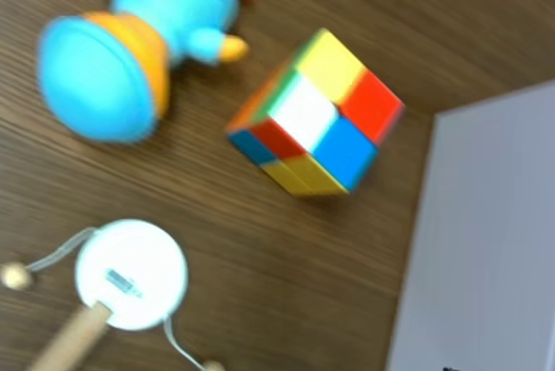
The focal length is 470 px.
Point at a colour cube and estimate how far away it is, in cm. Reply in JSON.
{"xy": [311, 125], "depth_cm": 19.5}
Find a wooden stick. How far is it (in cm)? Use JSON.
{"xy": [69, 347], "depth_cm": 20.0}
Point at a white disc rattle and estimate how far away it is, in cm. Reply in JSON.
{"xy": [130, 268], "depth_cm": 21.4}
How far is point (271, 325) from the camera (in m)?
0.246
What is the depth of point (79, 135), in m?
0.215
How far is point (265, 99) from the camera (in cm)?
21.2
